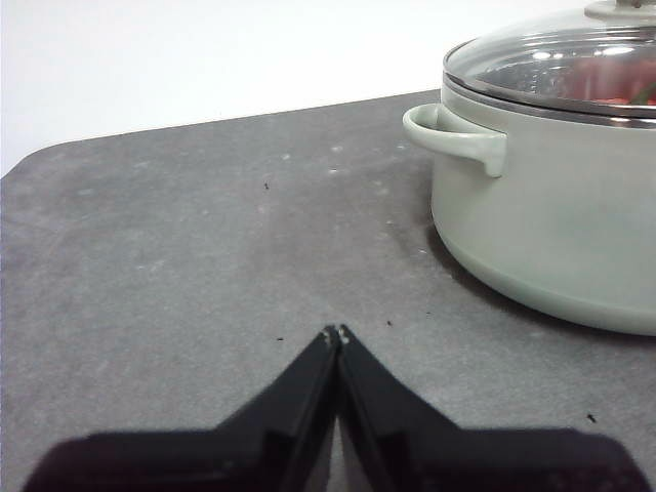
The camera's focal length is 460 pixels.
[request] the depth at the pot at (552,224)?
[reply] 24.2 cm
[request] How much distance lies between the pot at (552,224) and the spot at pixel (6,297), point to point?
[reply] 39.8 cm
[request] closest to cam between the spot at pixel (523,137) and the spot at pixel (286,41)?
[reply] the spot at pixel (523,137)
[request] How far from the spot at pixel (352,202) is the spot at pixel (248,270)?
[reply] 13.5 cm
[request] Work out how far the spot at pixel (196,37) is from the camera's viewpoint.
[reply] 66.4 cm
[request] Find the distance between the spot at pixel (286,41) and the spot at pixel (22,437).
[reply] 60.7 cm
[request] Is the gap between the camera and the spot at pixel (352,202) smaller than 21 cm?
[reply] no
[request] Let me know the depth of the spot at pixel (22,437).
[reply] 25.6 cm
